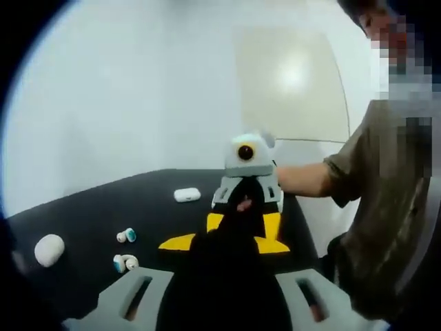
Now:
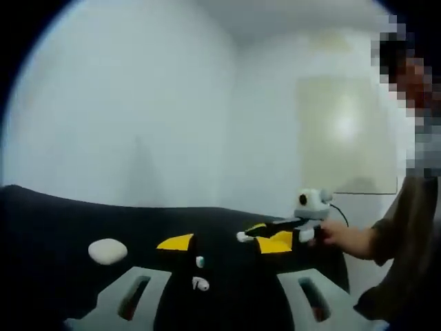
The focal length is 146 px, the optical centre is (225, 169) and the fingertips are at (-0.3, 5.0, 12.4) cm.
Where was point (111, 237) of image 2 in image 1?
[49, 233]
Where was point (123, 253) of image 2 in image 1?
[61, 248]
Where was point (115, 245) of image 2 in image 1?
[54, 241]
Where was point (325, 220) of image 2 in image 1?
[273, 171]
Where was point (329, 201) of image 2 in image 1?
[272, 148]
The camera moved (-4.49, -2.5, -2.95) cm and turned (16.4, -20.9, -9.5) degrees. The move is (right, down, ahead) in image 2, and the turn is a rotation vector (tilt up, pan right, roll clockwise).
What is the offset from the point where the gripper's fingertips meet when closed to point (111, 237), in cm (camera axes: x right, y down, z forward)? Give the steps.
In image 1: (49, 233)
Lens distortion: too large to triangulate
Depth ≈ 19.1 cm
Right of the camera ≈ -21.5 cm
Down from the camera ≈ 12.8 cm
Offset = (right, down, depth) - fingertips = (-21.5, 12.8, 19.1) - (-0.3, 5.0, 12.4) = (-21.2, 7.8, 6.7) cm
Would closing now pinch that exact spot? no
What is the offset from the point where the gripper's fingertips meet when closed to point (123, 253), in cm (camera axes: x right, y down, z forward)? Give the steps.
In image 1: (61, 248)
Lens distortion: too large to triangulate
Depth ≈ 13.9 cm
Right of the camera ≈ -13.9 cm
Down from the camera ≈ 11.4 cm
Offset = (right, down, depth) - fingertips = (-13.9, 11.4, 13.9) - (-0.3, 5.0, 12.4) = (-13.6, 6.4, 1.5) cm
Would closing now pinch that exact spot? no
